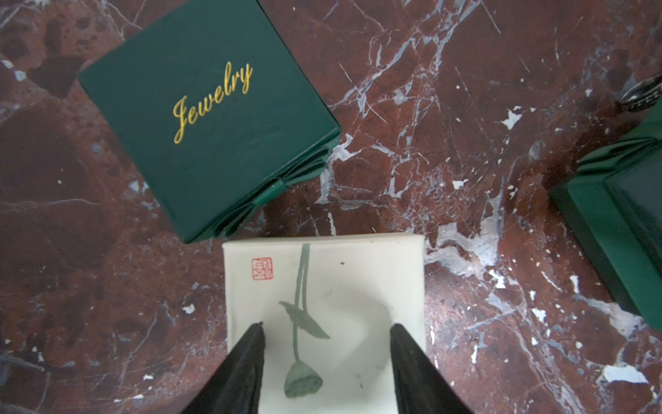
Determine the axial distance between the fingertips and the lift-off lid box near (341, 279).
1.2 centimeters
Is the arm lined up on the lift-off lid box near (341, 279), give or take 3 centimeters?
yep
